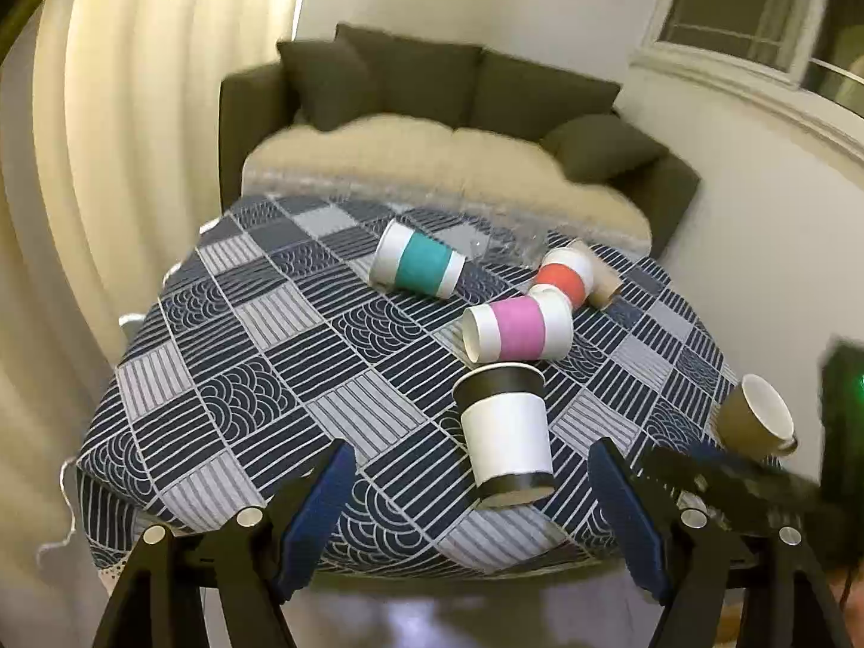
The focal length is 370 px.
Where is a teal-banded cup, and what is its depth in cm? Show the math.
Location: (411, 260)
Endpoints: (376, 249), (457, 280)
Apparent size = √((457 - 376)² + (280 - 249)²) = 87 px
True size ≈ 9.2 cm
Depth = focal length × true size / apparent size = 370 × 9.2 / 87 = 39.1 cm
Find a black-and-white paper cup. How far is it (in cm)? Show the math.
Location: (500, 400)
Endpoints: (466, 441), (547, 427)
Apparent size = √((547 - 466)² + (441 - 427)²) = 82 px
True size ≈ 5.9 cm
Depth = focal length × true size / apparent size = 370 × 5.9 / 82 = 26.6 cm
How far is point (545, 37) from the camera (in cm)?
106.1
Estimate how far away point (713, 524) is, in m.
0.07
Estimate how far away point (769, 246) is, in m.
0.66
